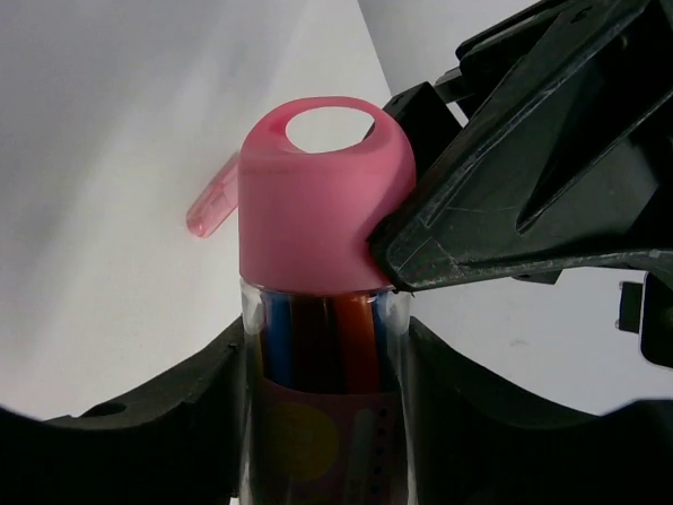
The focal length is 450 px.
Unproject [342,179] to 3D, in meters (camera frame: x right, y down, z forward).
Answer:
(0.001, -0.015, 0.091)

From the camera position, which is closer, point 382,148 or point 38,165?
point 382,148

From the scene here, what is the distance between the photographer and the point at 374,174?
0.09 metres

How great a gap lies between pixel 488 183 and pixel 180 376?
0.244ft

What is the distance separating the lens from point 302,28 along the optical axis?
1.442ft

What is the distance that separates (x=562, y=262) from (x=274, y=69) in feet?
1.18

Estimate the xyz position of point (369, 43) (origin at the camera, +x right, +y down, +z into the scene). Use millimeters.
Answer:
(44, -278, 594)

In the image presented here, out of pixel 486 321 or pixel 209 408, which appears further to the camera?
pixel 486 321

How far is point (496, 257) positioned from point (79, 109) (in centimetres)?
24.0

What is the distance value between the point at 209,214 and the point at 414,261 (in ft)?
0.86

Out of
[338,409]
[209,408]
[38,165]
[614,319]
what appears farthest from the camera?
[614,319]

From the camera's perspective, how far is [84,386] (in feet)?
0.81

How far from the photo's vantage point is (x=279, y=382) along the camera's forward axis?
0.321ft

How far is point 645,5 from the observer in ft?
0.30

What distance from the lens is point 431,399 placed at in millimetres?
80

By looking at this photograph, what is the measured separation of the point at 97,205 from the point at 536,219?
23.8 cm

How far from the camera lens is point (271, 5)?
39.3 cm

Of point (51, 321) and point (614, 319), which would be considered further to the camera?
point (614, 319)

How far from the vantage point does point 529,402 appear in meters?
0.07

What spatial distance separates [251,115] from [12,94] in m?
0.19

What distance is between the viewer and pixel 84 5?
0.790 feet

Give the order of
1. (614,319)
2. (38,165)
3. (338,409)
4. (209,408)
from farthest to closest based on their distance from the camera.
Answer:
1. (614,319)
2. (38,165)
3. (338,409)
4. (209,408)

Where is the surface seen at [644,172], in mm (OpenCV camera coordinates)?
(78, -20, 112)
